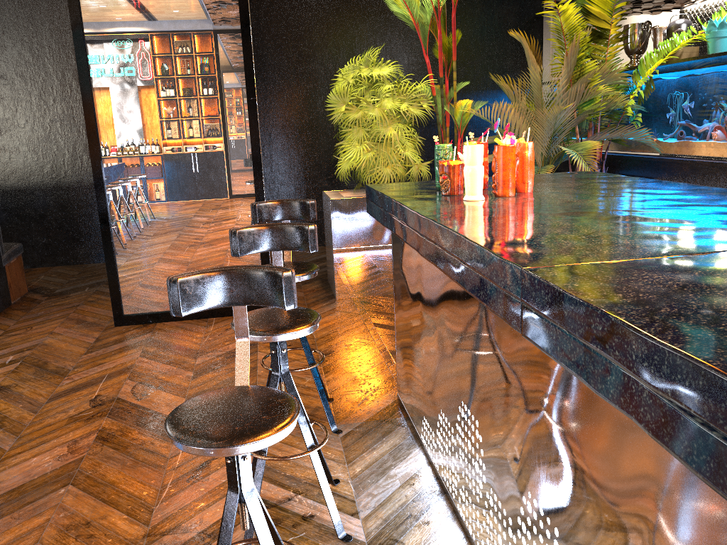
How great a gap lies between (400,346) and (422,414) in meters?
0.48

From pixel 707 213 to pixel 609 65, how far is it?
452cm

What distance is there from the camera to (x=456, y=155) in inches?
220

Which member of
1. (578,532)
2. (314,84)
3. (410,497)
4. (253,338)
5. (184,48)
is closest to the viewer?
(578,532)

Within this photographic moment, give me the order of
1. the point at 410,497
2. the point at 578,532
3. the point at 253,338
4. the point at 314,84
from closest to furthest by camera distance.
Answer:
the point at 578,532
the point at 253,338
the point at 410,497
the point at 314,84

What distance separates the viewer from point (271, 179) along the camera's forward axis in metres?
7.63

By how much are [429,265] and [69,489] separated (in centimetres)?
181

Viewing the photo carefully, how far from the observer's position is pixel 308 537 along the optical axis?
2.31 metres

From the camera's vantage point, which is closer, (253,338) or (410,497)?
(253,338)

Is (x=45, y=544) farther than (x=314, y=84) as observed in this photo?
No

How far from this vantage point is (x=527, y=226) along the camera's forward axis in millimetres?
1761

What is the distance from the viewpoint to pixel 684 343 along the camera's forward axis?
32.3 inches

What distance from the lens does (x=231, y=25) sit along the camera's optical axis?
4652 millimetres

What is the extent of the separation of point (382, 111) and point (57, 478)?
135 inches

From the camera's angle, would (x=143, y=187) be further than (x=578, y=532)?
Yes

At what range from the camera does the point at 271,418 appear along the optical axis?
1467 mm

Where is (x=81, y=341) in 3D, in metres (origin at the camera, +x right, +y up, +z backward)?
(-2.09, -0.51, -4.66)

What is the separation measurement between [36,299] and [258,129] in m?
2.88

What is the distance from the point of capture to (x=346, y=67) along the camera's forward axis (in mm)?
5420

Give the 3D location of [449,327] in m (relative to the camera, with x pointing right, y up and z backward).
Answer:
(0.31, -0.20, -2.27)

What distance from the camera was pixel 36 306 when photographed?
18.8 feet

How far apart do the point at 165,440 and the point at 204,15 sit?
3.11m

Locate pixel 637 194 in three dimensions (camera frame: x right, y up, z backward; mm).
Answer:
(1011, 289, -2320)
